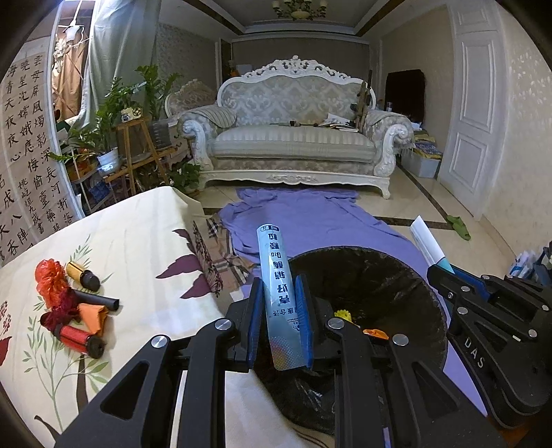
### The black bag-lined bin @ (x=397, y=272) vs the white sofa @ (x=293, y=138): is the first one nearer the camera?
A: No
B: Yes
B

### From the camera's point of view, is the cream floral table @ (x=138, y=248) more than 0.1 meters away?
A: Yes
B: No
A

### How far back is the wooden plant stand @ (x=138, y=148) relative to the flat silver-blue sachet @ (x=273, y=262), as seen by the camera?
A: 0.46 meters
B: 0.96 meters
B

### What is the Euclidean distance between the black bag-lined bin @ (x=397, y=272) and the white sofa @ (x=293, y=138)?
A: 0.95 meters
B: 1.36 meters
B

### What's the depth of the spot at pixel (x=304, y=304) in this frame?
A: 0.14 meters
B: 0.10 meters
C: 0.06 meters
B

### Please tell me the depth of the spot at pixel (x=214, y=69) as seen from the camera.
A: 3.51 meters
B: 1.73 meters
A

